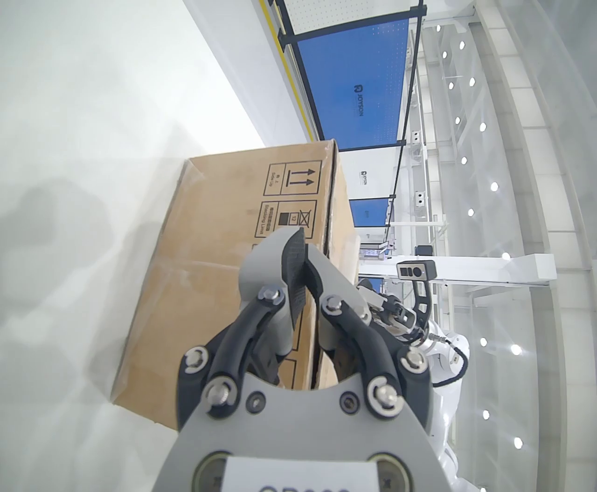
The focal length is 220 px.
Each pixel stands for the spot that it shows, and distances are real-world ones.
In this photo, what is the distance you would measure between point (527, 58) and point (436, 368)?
23.998 ft

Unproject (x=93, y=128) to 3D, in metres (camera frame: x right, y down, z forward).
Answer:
(-0.156, -0.087, 0.154)

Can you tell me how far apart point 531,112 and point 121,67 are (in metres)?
6.785

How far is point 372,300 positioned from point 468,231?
6.521m

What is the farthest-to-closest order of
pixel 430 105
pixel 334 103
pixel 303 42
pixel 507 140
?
pixel 430 105 > pixel 507 140 > pixel 334 103 > pixel 303 42

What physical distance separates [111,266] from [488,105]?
7.340m

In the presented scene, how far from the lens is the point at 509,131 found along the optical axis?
14.942 ft

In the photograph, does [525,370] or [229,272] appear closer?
[229,272]

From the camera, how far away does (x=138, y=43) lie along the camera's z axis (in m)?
0.178

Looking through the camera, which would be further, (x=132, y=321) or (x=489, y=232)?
(x=489, y=232)

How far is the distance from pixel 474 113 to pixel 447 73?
1766 millimetres

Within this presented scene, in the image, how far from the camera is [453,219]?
572.5 centimetres

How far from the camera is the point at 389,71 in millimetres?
1984

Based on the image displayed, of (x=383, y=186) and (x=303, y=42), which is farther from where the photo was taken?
(x=383, y=186)

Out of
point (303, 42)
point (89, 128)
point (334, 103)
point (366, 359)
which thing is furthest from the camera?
point (334, 103)

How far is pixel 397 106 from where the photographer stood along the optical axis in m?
2.312

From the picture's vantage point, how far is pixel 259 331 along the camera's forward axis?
8.0cm

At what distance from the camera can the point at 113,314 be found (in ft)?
0.556

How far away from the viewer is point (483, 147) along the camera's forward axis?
5.143m

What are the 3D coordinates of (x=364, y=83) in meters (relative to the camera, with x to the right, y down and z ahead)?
(0.587, -1.589, 2.118)

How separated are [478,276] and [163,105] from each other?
5.865m

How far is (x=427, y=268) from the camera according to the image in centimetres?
38.9

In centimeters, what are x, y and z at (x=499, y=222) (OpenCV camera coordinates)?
(432.8, -53.1, 475.3)
